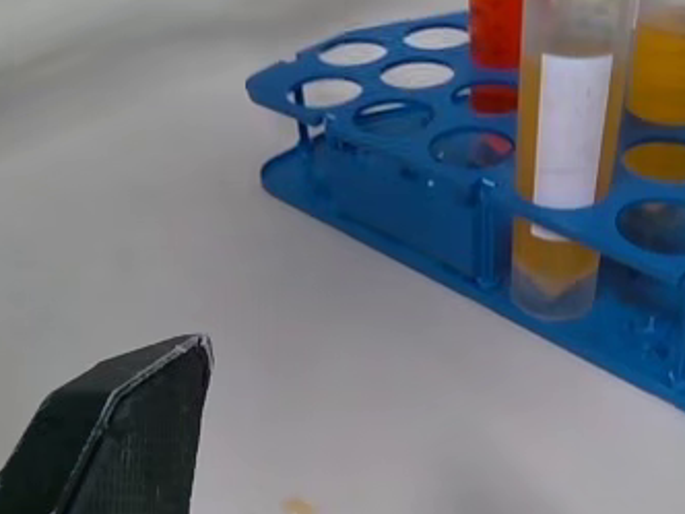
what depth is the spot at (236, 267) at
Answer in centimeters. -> roughly 30.8 centimeters
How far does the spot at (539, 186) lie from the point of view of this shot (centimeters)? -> roughly 23.0 centimeters
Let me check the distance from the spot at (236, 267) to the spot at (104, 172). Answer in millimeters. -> roughly 98 millimeters
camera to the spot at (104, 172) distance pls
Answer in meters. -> roughly 0.370 meters
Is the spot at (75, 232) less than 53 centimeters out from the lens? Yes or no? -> yes
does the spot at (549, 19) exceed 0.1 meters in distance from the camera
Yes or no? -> yes
